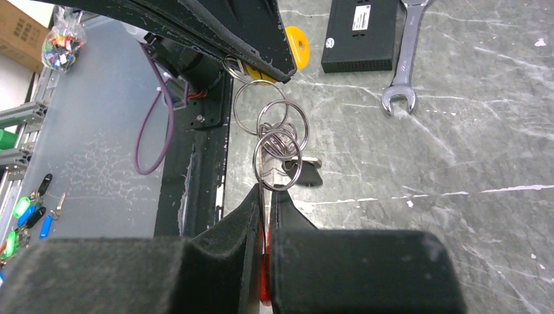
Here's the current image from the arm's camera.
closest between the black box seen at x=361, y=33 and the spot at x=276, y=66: The spot at x=276, y=66.
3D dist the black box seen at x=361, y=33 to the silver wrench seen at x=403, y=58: 71 mm.
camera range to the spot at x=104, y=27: 708 mm.
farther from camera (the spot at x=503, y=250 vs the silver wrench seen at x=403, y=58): The silver wrench seen at x=403, y=58.
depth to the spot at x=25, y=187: 599 mm.
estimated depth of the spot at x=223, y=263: 44 mm.
